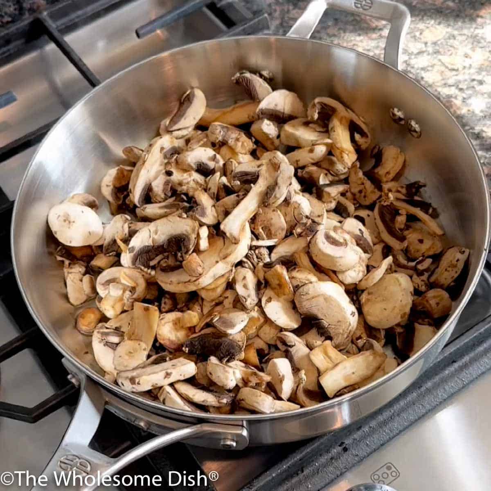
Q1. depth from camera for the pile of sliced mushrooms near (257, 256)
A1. 55.2 centimetres

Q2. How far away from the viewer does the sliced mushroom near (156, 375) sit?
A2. 49.2 centimetres

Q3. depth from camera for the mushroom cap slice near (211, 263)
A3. 53.8 centimetres

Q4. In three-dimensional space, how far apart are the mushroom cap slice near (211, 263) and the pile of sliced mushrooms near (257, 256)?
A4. 3.2 centimetres

